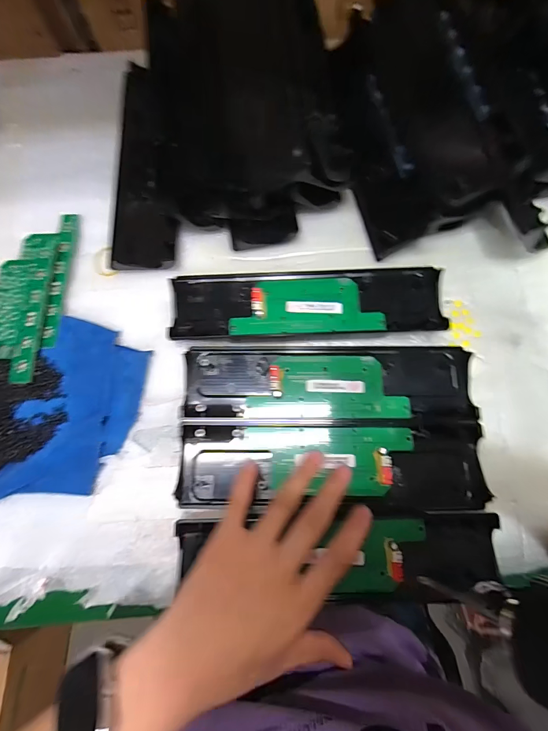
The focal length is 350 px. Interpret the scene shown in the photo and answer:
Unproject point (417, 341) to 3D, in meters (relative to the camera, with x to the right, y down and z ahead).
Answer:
(0.132, -0.022, 0.326)

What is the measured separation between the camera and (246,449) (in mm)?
299

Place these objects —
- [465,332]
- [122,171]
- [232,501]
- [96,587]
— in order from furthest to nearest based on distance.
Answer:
[122,171] > [465,332] > [96,587] > [232,501]

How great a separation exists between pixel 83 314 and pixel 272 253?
19.0 cm

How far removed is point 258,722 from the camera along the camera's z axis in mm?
239

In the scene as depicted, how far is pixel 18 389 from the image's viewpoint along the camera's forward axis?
1.024ft

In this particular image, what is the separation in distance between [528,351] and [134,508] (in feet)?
1.221

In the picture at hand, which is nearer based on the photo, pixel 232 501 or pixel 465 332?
pixel 232 501

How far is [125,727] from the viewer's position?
0.191 meters

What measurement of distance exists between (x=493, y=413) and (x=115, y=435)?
0.329m

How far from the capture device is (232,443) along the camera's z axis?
0.988ft

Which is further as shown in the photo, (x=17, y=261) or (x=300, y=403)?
(x=17, y=261)

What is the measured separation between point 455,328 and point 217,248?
0.239 m

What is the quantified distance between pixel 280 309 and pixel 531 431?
0.803 ft

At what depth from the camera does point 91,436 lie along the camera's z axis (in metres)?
0.300

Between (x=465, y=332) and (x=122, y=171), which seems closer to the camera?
(x=465, y=332)

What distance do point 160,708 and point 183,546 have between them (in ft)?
0.318

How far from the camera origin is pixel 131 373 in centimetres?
31.8

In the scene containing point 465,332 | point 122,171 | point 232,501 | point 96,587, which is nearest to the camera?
point 232,501

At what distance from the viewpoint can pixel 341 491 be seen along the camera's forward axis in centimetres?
25.5

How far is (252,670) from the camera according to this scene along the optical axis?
8.26 inches

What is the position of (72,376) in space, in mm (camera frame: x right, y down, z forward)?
(-182, 10, 318)

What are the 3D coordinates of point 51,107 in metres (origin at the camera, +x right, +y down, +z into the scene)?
(-0.253, -0.292, 0.399)
